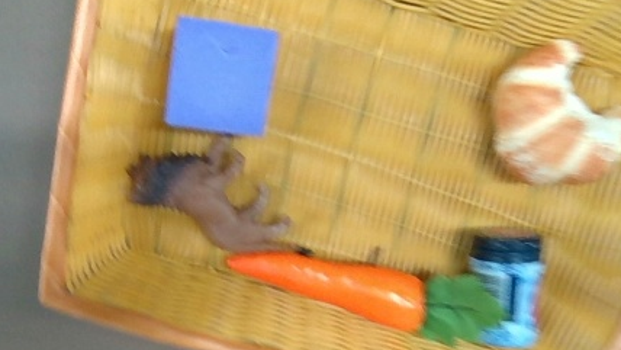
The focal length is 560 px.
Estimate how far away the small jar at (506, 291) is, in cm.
39.1
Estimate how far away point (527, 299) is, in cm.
38.4
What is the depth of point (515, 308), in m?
0.384
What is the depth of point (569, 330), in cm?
41.1
